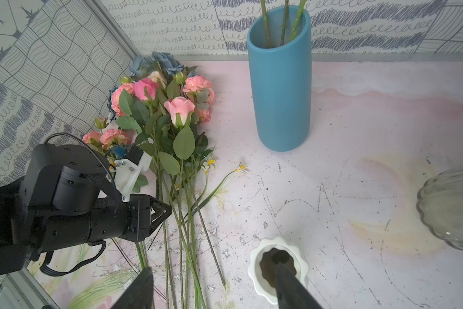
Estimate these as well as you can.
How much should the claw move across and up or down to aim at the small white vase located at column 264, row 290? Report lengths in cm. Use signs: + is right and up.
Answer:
(4.6, -7.8)
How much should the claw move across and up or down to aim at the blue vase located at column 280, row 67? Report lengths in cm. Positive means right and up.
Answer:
(7.8, 8.6)
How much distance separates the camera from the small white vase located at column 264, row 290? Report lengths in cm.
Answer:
16.9
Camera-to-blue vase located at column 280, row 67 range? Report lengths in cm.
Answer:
22.4
